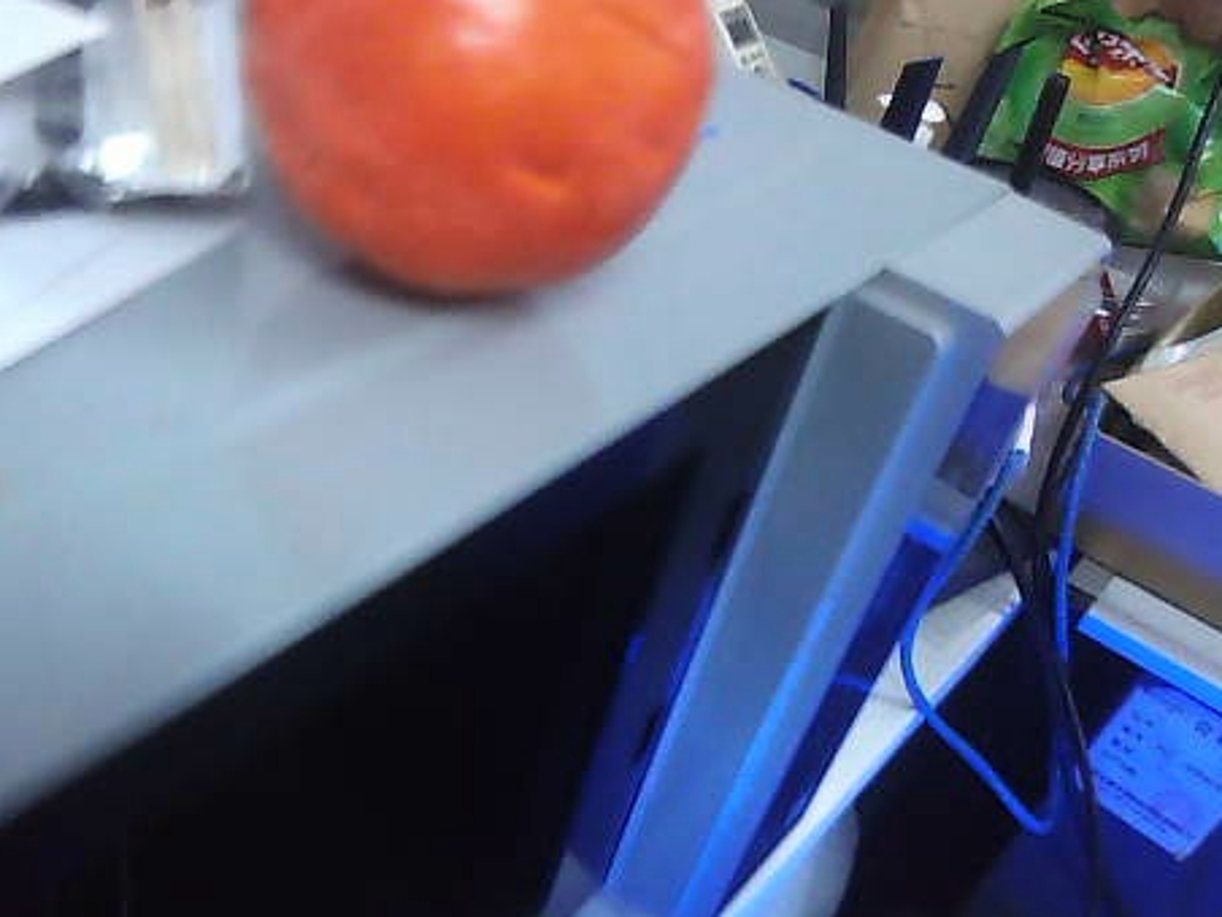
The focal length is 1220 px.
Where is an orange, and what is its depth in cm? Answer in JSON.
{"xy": [479, 74], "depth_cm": 17.1}
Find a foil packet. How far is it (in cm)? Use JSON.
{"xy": [109, 55], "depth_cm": 25.0}
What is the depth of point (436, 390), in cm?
20.1
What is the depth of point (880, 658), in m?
0.387
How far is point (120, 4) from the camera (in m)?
0.269
